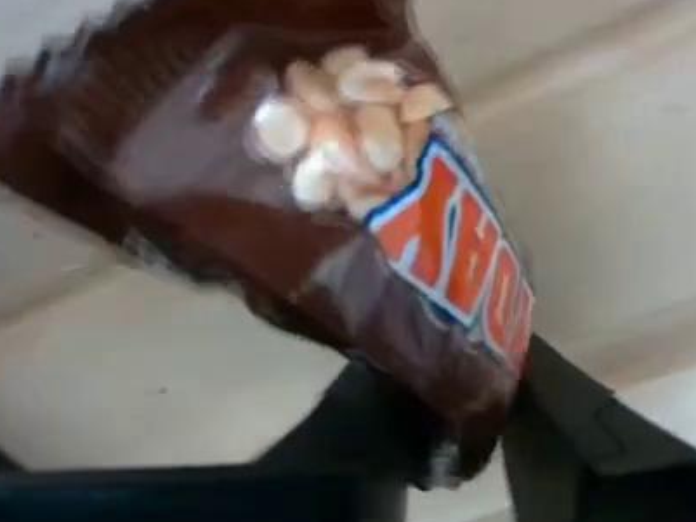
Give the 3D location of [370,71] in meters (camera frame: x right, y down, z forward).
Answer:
(0.003, -0.020, 0.060)

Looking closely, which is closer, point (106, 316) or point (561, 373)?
point (561, 373)

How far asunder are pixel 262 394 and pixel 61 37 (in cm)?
7.4

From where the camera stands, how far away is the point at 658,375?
0.11 meters

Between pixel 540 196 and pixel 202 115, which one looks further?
pixel 540 196

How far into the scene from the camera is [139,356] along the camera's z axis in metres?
0.12

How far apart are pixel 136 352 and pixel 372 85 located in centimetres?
8.0

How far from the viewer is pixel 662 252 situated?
0.311 ft

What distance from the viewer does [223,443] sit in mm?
128

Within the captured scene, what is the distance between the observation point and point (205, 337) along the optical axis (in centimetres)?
11.2

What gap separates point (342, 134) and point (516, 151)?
0.04 metres

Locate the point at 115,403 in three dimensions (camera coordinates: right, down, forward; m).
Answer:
(-0.049, 0.030, 0.123)

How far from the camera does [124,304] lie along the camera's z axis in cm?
10.9

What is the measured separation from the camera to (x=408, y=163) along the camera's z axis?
6.1cm

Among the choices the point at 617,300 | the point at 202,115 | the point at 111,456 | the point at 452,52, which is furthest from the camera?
the point at 111,456

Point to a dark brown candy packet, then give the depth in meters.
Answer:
(308, 179), 0.057 meters

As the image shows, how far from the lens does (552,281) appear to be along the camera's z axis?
100 millimetres

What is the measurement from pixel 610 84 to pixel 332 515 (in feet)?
0.24
